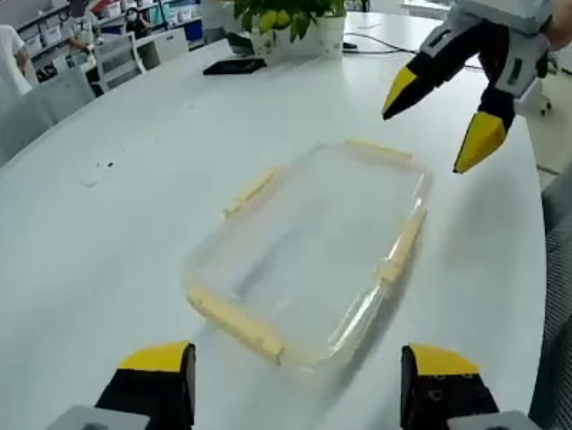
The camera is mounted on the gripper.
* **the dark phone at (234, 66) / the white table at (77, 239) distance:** 59.5 centimeters
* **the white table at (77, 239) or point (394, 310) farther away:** the white table at (77, 239)
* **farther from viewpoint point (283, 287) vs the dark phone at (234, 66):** the dark phone at (234, 66)
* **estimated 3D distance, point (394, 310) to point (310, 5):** 72.1 centimeters
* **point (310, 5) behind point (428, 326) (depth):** 42.6 centimeters
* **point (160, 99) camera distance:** 64.6 centimeters
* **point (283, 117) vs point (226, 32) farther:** point (226, 32)
